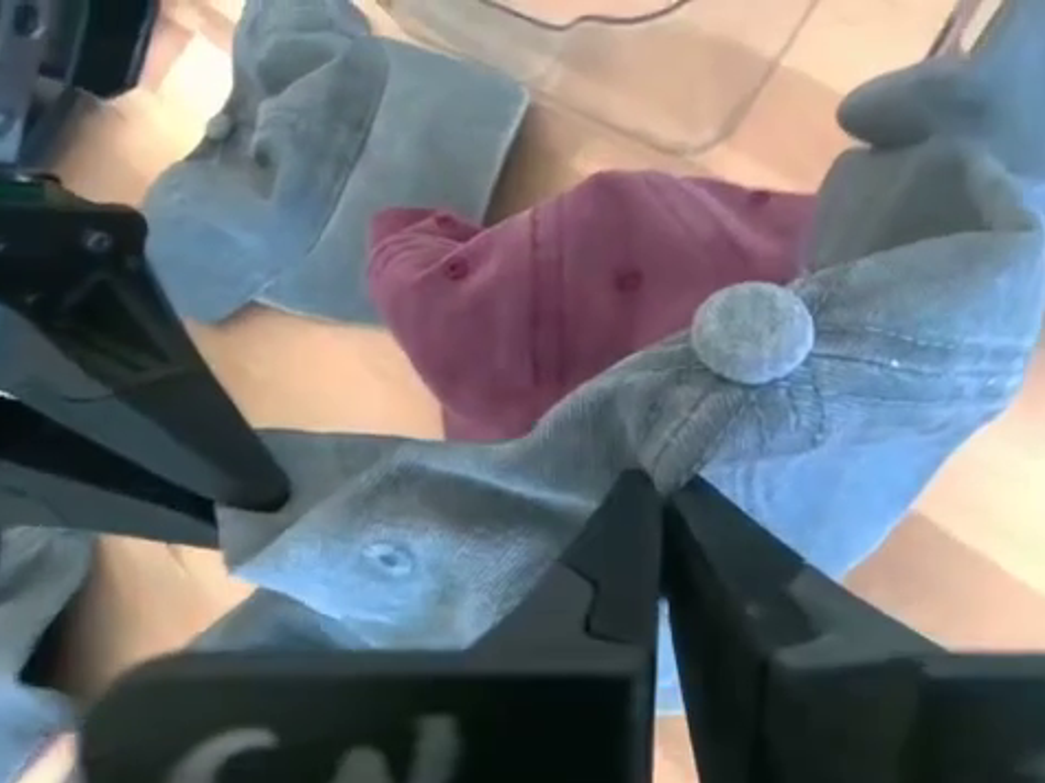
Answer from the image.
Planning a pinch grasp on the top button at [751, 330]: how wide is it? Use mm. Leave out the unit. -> 20
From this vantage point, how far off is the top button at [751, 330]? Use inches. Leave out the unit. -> 4.4
